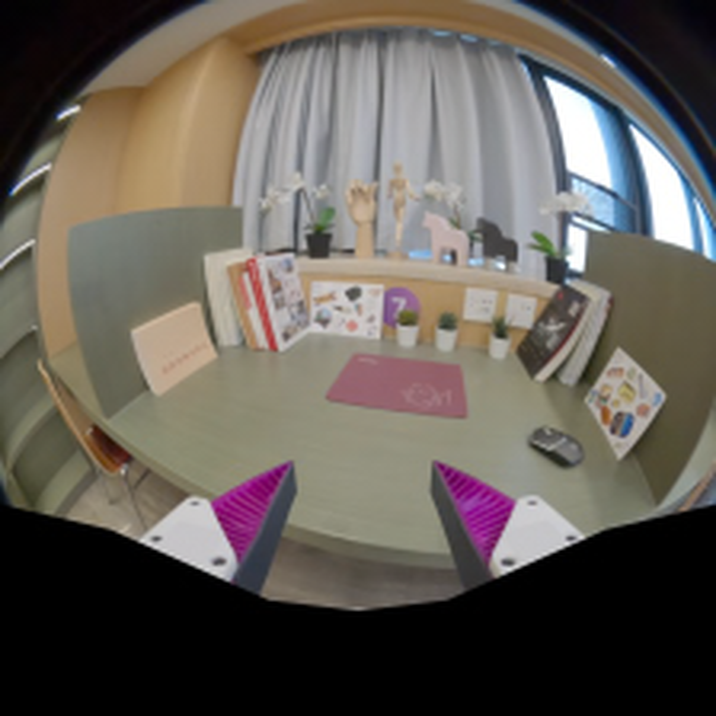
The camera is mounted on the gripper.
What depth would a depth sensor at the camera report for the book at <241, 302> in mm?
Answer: around 667 mm
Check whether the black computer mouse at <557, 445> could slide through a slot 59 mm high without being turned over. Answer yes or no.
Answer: yes
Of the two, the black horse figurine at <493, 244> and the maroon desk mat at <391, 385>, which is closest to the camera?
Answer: the maroon desk mat
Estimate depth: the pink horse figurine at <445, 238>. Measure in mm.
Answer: around 722 mm
